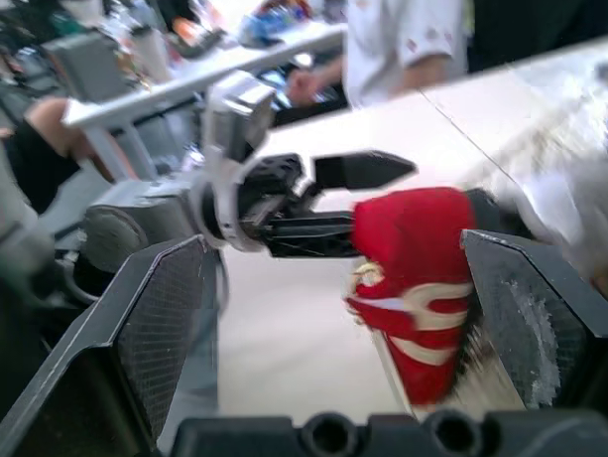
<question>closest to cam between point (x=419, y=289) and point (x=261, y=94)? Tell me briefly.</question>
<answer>That would be point (x=419, y=289).</answer>
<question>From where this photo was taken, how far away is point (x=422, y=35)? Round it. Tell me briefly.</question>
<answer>About 78 cm.</answer>
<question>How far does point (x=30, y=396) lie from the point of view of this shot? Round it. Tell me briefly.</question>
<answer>Depth: 5 cm.</answer>
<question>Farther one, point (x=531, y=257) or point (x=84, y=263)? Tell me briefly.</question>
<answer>Point (x=84, y=263) is further away.</answer>
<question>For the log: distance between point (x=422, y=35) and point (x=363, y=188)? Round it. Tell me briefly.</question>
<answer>Roughly 65 cm in a straight line.</answer>
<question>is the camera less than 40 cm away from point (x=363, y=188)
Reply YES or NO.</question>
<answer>YES</answer>
